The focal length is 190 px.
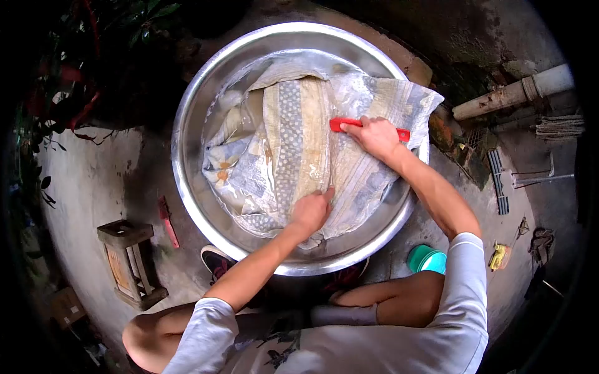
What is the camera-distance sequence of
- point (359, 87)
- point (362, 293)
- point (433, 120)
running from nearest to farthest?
point (362, 293)
point (359, 87)
point (433, 120)

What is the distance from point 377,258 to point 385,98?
1.786ft

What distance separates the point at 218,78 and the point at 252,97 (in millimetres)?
133

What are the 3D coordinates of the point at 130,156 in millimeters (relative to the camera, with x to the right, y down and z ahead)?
(-757, -108, 603)

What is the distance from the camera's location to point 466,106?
1.885ft

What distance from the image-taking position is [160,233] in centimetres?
60.3

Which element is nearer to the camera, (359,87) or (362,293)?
(362,293)

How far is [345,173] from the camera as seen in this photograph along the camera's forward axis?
19.19 inches

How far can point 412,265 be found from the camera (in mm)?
570

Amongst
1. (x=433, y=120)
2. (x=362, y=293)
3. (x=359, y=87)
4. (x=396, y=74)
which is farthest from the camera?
(x=433, y=120)

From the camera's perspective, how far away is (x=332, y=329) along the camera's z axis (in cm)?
26.1

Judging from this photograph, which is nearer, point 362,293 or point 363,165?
point 362,293

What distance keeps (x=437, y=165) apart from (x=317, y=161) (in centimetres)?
50.2

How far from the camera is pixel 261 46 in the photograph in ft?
1.440

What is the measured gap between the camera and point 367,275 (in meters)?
0.621

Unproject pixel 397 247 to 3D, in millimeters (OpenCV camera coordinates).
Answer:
(363, 248, 610)

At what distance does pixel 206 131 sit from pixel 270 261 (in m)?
0.403

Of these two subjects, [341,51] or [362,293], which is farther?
[341,51]

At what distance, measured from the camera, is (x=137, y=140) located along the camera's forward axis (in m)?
0.604

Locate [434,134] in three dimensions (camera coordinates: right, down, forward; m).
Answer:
(0.525, -0.178, 0.592)

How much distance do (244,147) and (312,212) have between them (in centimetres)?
25.0

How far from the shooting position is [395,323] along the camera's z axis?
0.681ft

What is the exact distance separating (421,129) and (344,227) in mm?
332
